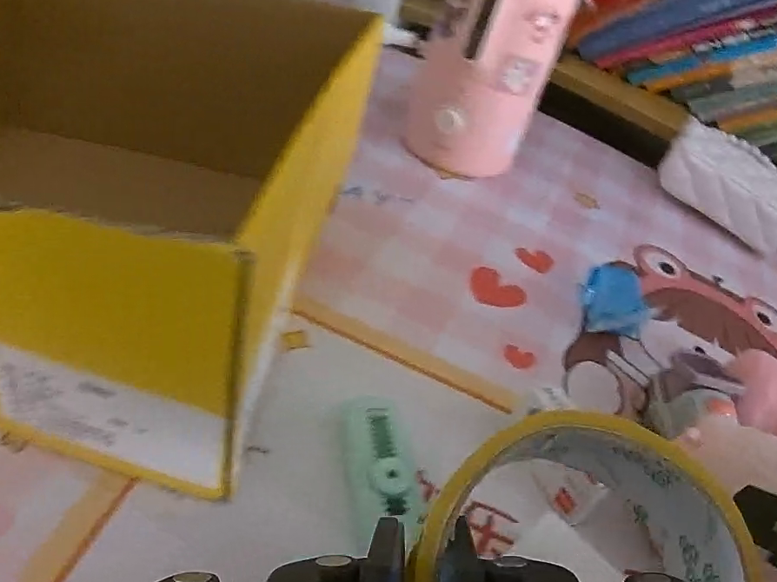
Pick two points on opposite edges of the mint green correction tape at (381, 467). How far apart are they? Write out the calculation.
Physical size ≈ 2.5 cm
Edge pixels: (348, 478), (415, 468)
Size in pixels = √((415 - 348)² + (478 - 468)²) = 68 px
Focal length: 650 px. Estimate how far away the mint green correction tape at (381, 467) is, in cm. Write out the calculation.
Distance from the camera = focal length × physical size / size in pixels = 650 × 2.5 / 68 = 23.9 cm
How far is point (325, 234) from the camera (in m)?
0.345
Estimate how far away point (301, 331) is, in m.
0.294
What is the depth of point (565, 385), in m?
0.322
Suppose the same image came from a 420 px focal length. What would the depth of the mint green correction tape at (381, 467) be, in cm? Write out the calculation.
Distance from the camera = focal length × physical size / size in pixels = 420 × 2.5 / 68 = 15.4 cm
